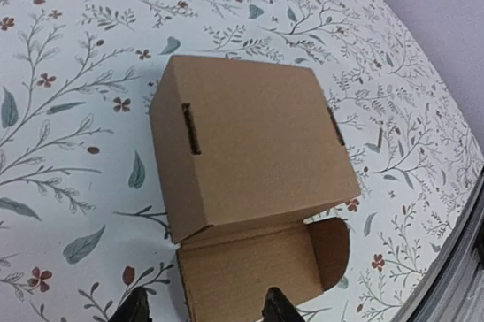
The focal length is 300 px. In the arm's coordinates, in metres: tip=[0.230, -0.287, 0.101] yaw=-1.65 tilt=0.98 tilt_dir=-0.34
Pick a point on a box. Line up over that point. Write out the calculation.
Box: pixel (253, 157)
Spot straight below the gripper: (154, 300)
Gap right in the image ≈ 0.035 m
Gap up in the image ≈ 0.074 m
Image right, in the arm's axes = (cos(yaw), sin(yaw)) = (cos(-1.65), sin(-1.65)) = (-0.079, -0.997)
Image up, in the arm's axes = (-sin(yaw), cos(yaw)) = (0.997, -0.079)
Move = gap right × image right + gap up × image up = 0.035 × (-0.079, -0.997) + 0.074 × (0.997, -0.079) = (0.071, -0.041) m
New position = tip + move = (0.230, -0.287) + (0.071, -0.041) = (0.301, -0.328) m
Distance to move = √(0.071² + (-0.041)²) = 0.082 m
Lined up before the move (within 0.02 m)? 0.082 ≥ 0.02, so no
